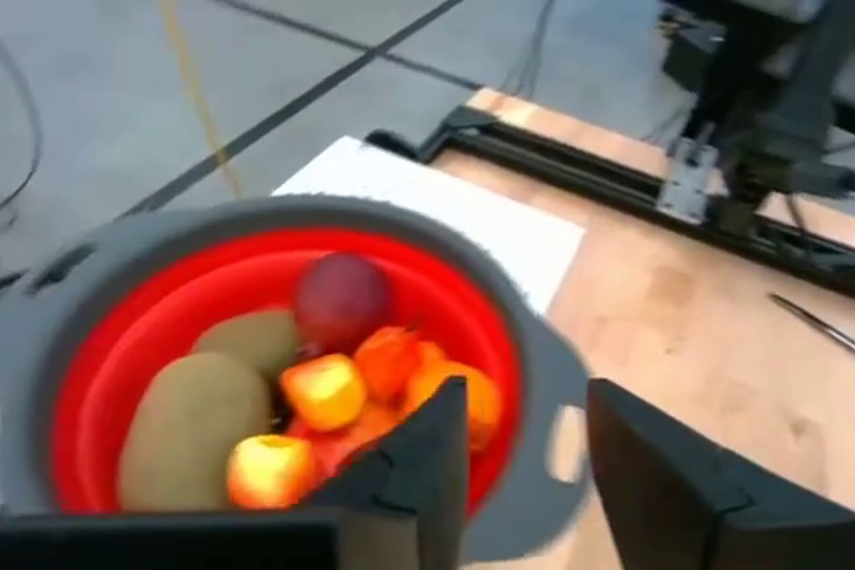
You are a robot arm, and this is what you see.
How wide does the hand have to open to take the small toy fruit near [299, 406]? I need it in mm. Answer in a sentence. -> The width of the small toy fruit near [299, 406] is 28 mm.
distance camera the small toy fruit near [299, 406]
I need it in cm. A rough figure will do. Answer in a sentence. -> The small toy fruit near [299, 406] lies at roughly 21 cm from the camera.
